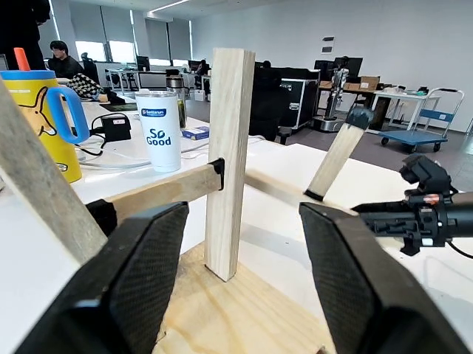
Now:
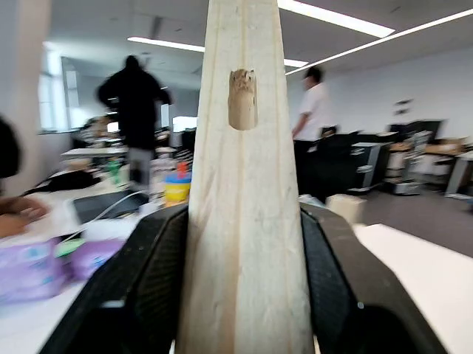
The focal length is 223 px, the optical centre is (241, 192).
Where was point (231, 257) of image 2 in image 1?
moved
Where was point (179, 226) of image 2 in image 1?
on the gripper
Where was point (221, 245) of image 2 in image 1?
moved
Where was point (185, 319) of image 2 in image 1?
moved
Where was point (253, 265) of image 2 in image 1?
moved
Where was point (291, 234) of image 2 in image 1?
moved
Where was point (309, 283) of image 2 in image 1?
on the gripper
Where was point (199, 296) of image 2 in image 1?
moved
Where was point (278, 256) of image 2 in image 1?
moved
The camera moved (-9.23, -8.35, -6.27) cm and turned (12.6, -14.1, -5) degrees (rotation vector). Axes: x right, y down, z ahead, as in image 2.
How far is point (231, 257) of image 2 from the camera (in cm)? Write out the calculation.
In image 1: it moved, so can't triangulate
Estimated depth: about 7.3 cm
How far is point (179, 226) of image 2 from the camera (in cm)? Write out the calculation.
In image 1: it moves with the camera, so can't triangulate
Estimated depth: about 7.1 cm
